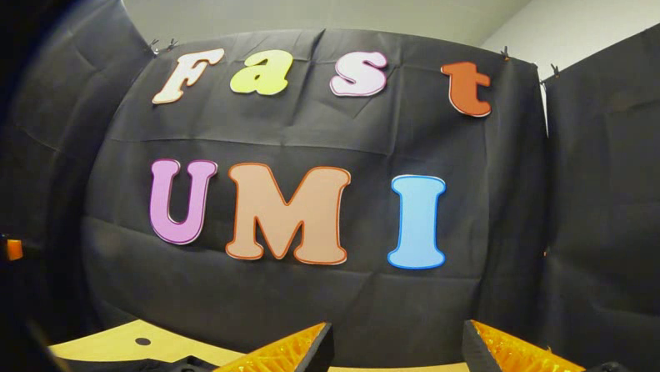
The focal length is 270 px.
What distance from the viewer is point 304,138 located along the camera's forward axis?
932 mm

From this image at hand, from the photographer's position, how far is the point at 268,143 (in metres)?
0.925

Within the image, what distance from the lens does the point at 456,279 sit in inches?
30.19

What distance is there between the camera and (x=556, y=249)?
720mm

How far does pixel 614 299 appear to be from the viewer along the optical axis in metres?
0.388

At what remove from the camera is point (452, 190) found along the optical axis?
2.864ft

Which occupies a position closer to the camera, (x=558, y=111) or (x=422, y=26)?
(x=558, y=111)

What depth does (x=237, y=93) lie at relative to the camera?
3.227 feet

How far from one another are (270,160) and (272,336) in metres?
0.641

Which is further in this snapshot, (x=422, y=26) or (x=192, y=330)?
(x=422, y=26)

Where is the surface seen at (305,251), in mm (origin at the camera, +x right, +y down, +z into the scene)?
(-79, 219, 812)

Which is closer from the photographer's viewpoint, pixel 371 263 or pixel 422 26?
pixel 371 263

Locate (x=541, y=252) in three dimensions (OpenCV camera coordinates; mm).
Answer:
(790, 263, 784)

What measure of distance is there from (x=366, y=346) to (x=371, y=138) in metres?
0.779

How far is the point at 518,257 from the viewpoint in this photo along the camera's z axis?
0.783 meters

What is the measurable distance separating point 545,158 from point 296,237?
3.428ft

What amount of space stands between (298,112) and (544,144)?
1.022m

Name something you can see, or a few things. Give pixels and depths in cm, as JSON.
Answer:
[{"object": "booth wall", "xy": [367, 308], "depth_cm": 75.2}]
